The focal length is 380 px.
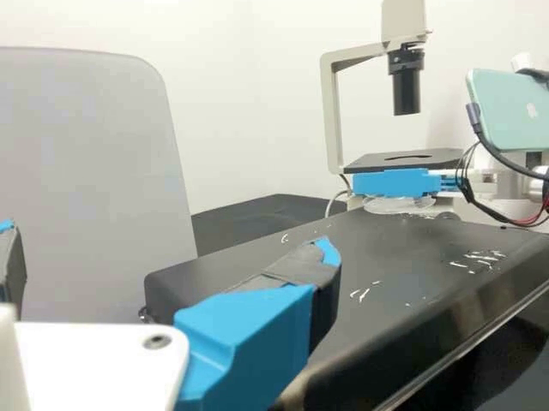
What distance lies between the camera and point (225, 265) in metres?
0.412

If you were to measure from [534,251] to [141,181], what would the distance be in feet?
1.329

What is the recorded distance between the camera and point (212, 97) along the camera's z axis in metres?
1.270

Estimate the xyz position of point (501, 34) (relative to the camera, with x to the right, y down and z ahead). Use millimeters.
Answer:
(475, -358, 808)

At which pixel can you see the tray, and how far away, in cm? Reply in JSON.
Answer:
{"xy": [412, 266], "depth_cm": 35.6}

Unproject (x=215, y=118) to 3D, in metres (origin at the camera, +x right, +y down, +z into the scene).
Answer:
(-0.190, -0.296, 1.280)

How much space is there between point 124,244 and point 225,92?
982 millimetres

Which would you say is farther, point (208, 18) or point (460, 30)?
point (208, 18)

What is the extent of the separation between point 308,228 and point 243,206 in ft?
2.418

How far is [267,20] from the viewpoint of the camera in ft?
4.252

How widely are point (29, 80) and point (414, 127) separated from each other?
86.8 cm

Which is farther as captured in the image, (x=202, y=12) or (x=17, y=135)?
(x=202, y=12)

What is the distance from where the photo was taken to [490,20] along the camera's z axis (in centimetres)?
81.9

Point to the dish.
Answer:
(395, 205)

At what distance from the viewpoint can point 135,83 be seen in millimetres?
423

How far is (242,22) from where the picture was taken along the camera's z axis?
4.372 ft

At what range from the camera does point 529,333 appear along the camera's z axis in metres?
0.397

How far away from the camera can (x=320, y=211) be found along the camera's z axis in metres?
1.027
